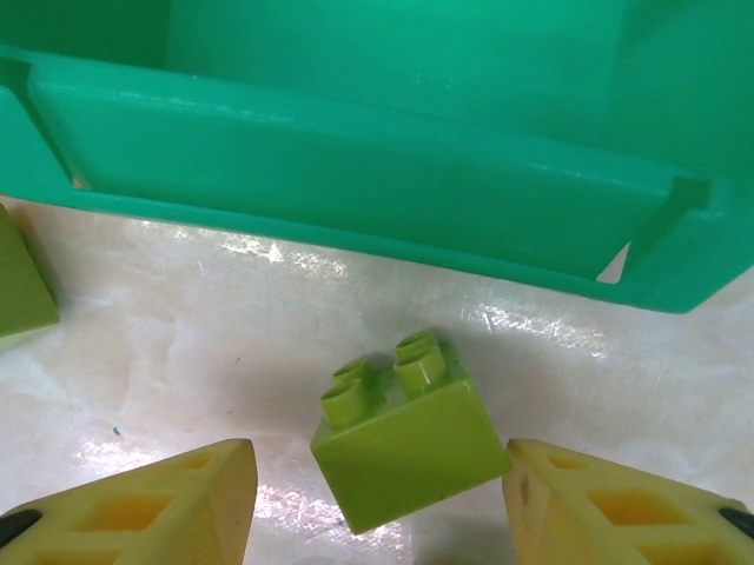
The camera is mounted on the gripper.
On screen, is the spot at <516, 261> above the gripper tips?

yes

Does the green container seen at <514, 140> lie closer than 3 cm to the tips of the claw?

no

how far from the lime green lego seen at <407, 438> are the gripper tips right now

around 0.015 m

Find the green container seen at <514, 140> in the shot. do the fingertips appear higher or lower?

lower

